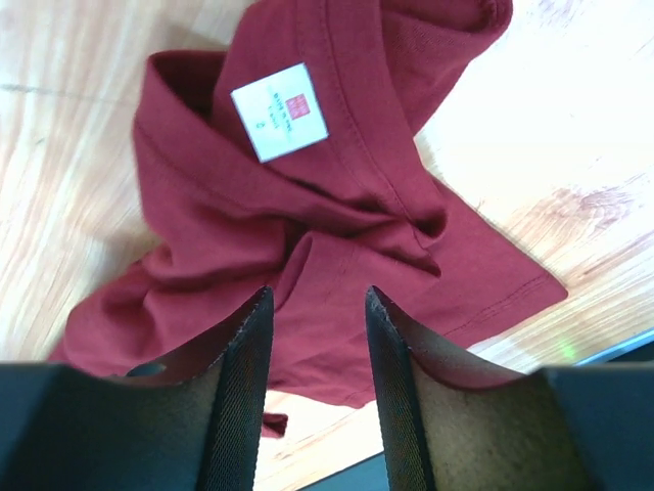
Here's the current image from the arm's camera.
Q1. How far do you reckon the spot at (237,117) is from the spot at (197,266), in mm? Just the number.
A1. 61

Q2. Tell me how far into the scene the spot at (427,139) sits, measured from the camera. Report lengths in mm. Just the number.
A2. 173

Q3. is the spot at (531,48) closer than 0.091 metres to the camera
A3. nope

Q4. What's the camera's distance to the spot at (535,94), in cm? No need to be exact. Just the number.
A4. 16

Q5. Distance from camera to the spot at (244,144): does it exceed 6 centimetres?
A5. yep

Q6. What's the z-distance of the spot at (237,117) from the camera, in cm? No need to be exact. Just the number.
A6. 14

